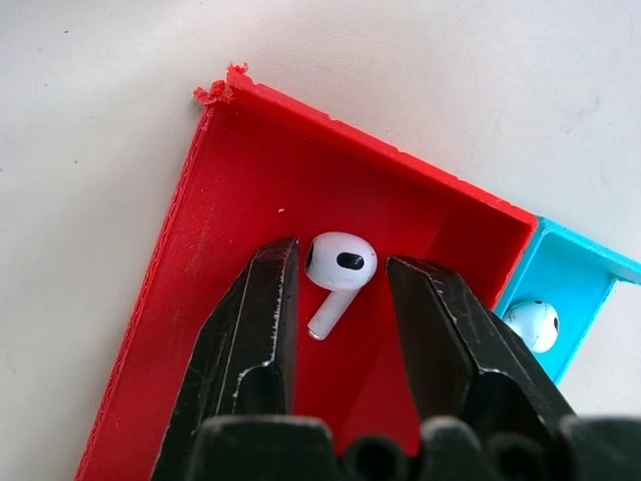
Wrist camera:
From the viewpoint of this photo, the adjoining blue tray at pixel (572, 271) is 5 inches away.
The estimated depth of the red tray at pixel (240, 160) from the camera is 4 inches.
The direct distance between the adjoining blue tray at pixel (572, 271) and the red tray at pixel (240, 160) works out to 4 inches.
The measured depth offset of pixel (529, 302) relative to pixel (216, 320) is 2 inches.
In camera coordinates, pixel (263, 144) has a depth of 4 inches.
